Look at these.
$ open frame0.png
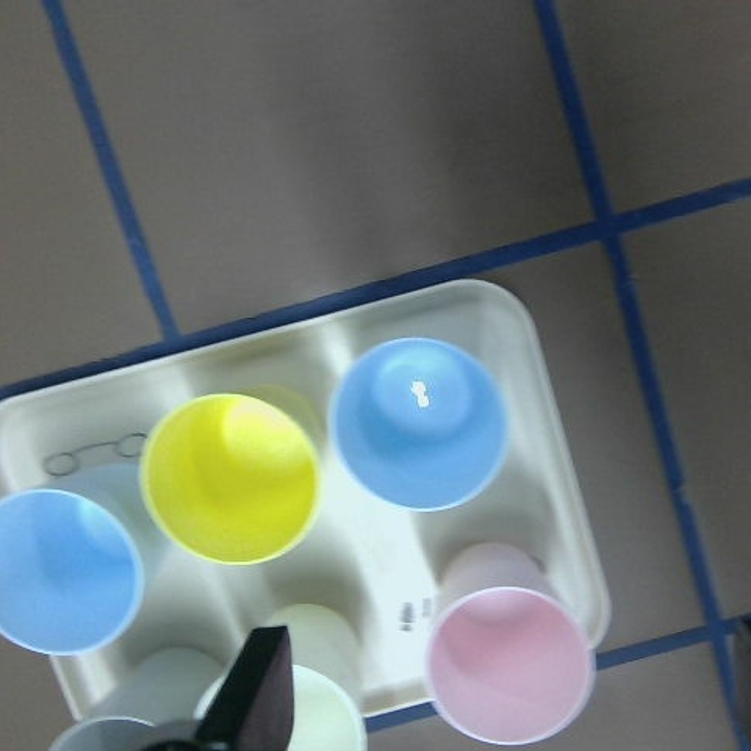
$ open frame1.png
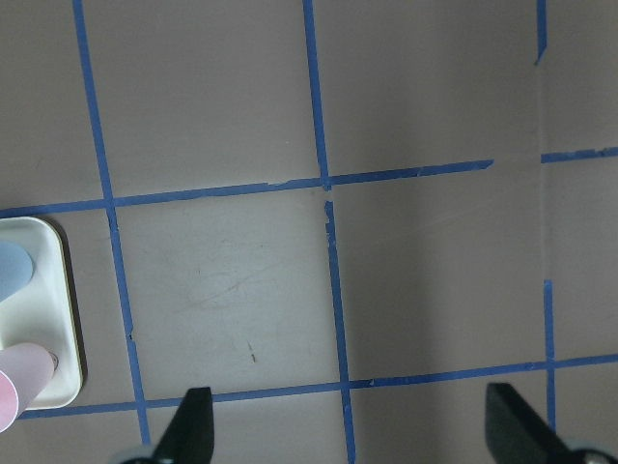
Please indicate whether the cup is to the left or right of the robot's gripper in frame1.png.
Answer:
left
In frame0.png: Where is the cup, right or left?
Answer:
right
